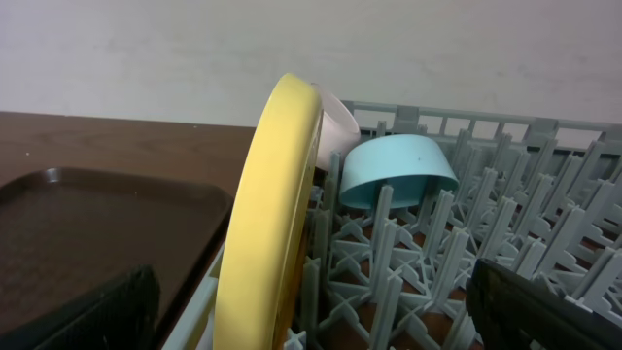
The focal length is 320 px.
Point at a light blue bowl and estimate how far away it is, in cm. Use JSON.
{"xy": [400, 160], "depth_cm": 27.9}
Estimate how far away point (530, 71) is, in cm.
53.1
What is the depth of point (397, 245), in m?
0.34
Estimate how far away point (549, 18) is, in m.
0.49
